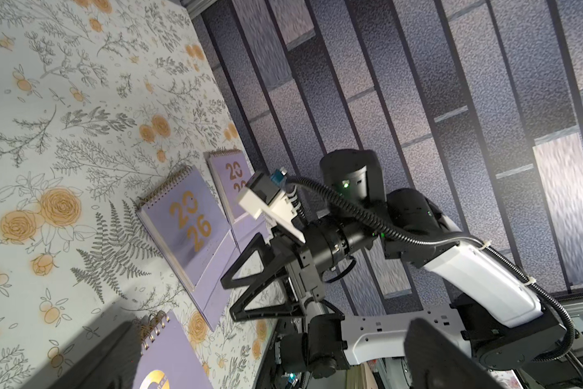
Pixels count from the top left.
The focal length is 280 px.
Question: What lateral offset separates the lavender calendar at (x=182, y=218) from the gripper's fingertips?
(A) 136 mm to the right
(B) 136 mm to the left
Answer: (B) 136 mm to the left

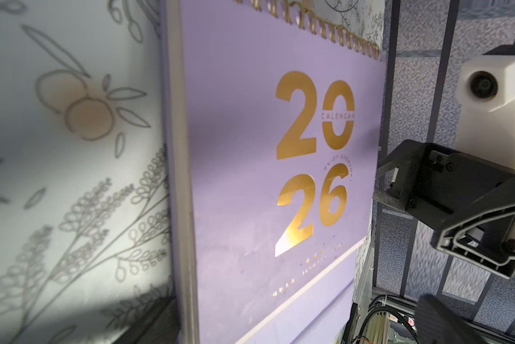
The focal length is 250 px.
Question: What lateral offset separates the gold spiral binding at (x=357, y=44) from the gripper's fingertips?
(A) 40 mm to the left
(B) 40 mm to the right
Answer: (B) 40 mm to the right

